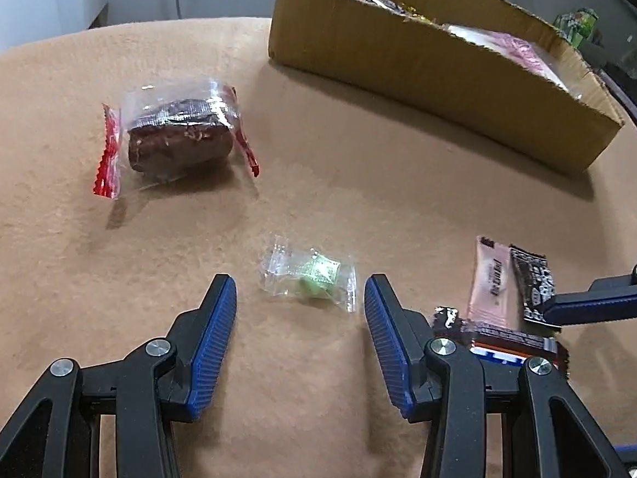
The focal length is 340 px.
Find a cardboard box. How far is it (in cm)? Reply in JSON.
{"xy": [417, 72], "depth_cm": 18.3}
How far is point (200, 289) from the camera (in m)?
0.12
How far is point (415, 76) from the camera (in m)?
0.18
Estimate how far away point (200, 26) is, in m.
0.23
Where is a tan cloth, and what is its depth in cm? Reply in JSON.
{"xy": [33, 270], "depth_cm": 11.1}
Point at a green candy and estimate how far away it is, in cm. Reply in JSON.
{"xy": [314, 277], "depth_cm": 12.8}
